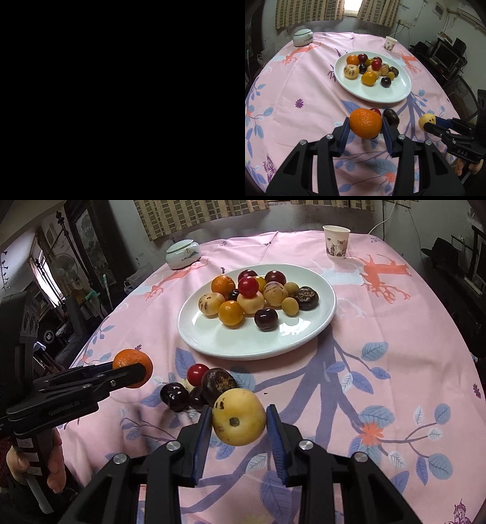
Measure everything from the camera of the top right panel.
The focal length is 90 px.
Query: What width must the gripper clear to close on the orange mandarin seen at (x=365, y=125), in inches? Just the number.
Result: 1.6
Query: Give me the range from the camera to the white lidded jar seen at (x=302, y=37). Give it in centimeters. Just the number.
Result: 34.9
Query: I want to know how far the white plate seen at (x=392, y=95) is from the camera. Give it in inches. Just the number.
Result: 10.5
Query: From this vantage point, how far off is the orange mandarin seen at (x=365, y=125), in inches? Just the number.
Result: 3.9
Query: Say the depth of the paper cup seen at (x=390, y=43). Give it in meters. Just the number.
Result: 0.453
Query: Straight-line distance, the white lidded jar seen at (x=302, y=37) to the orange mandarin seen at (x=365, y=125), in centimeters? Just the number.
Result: 55.3
